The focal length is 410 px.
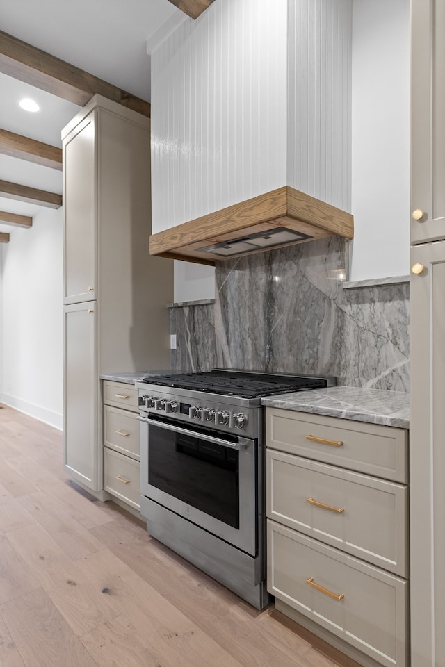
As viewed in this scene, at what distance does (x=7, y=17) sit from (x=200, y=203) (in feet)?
4.96

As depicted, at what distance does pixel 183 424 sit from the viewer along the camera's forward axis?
202 cm

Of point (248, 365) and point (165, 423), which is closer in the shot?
point (165, 423)

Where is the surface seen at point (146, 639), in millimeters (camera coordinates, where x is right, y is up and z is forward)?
(-287, -1155, 1536)

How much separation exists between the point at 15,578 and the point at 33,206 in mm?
4579

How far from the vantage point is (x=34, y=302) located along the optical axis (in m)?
5.54

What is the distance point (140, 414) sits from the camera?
7.61 ft

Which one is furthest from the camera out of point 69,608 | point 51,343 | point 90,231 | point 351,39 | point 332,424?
point 51,343

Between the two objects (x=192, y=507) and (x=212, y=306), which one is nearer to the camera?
(x=192, y=507)

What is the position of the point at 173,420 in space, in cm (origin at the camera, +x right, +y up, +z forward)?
(-25, -45, 209)

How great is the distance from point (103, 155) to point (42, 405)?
3.73 meters

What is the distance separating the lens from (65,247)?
10.5ft

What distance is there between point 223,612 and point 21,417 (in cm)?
488

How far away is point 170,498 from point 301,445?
911mm

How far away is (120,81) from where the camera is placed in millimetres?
2844

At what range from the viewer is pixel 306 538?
151 centimetres

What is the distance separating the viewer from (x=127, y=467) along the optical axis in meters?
2.55

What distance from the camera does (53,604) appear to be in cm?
175

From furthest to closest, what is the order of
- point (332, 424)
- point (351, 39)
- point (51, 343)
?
point (51, 343) > point (351, 39) > point (332, 424)

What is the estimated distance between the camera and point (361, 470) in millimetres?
1337

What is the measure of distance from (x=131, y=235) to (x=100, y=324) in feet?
2.28

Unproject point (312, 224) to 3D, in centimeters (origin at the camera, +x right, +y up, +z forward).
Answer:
(41, 49, 183)

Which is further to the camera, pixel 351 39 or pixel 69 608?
pixel 351 39
